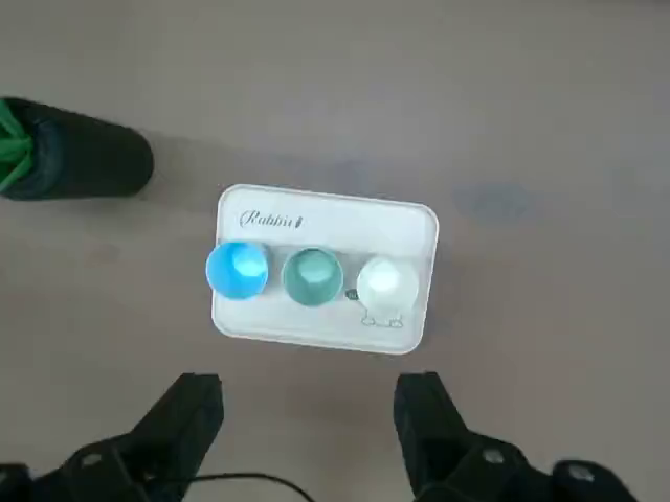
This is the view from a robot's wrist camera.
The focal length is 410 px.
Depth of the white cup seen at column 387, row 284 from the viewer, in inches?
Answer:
Roughly 23.0 inches.
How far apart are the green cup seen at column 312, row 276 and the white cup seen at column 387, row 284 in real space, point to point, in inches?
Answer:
Roughly 4.5 inches.
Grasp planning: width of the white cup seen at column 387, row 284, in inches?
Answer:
Roughly 3.4 inches.
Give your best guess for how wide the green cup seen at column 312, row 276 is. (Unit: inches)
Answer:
Roughly 3.2 inches.
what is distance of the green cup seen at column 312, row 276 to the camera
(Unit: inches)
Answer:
Roughly 21.4 inches.
